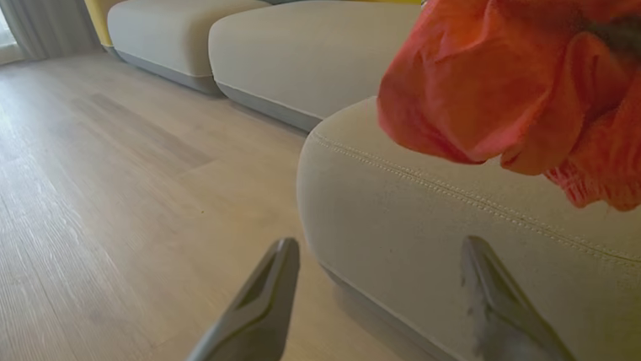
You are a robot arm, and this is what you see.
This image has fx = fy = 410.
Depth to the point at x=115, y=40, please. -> 2.47 m
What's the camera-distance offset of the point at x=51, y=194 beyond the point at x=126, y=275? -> 0.38 m
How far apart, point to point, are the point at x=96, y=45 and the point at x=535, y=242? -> 3.45 m
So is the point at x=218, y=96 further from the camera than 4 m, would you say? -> no
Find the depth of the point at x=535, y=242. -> 0.36 m
